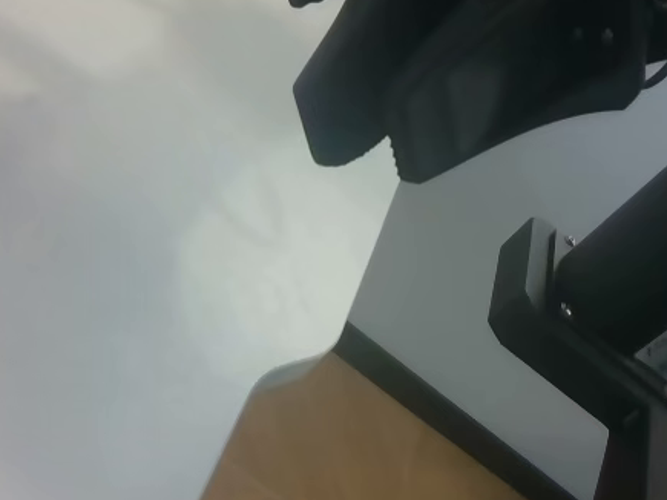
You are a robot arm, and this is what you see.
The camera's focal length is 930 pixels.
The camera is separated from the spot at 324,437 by 168.7 cm.
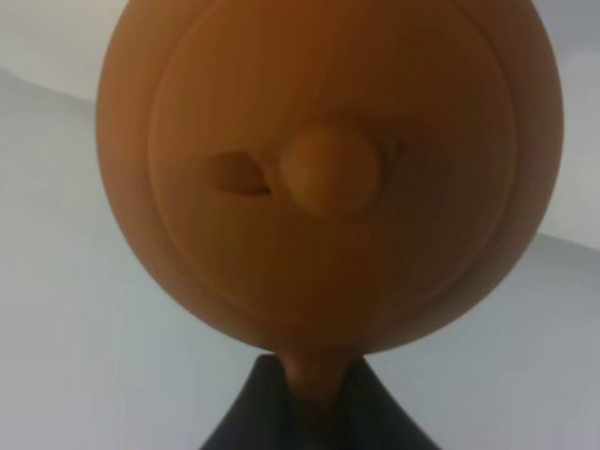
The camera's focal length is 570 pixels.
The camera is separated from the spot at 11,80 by 41.0 cm.
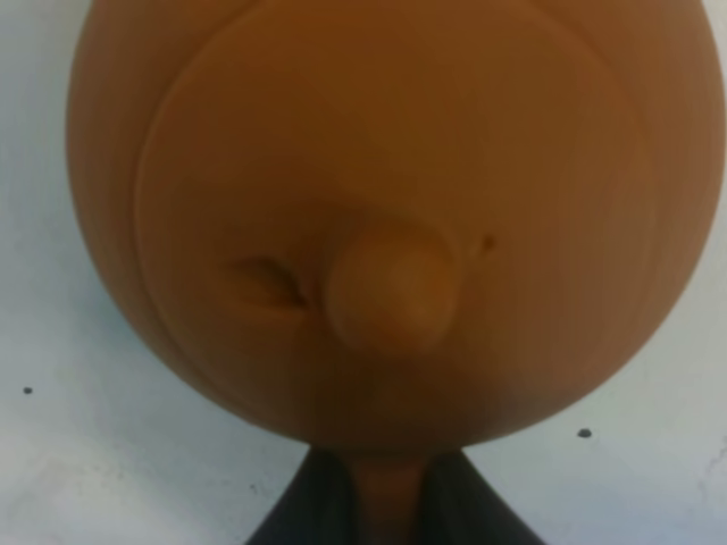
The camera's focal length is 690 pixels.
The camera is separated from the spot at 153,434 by 17.3 cm.
